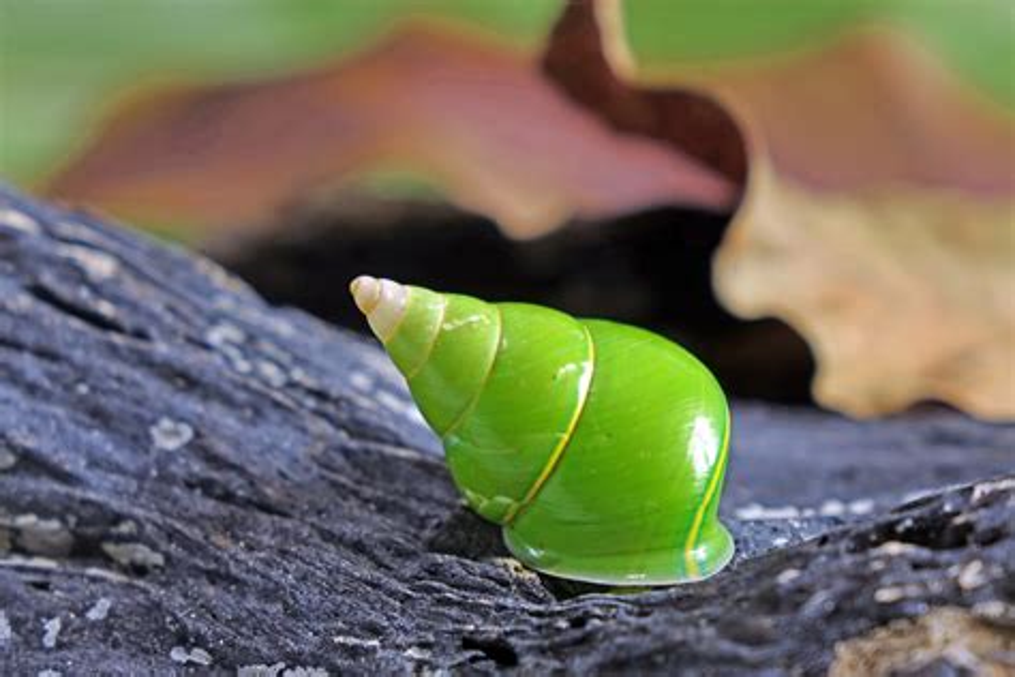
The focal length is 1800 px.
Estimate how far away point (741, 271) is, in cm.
23.4
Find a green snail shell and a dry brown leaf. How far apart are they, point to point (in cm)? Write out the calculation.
Green snail shell: at (566, 431), depth ≈ 14.1 cm
Dry brown leaf: at (371, 129), depth ≈ 26.5 cm
Offset across the image ≈ 4.5 cm
Depth offset = 26.5 - 14.1 = 12.4 cm
Straight-line distance = sqrt(offset across the image^2 + depth offset^2) = sqrt(4.5^2 + 12.4^2) = 13.2 cm
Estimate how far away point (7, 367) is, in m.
0.16
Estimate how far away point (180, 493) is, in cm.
15.4
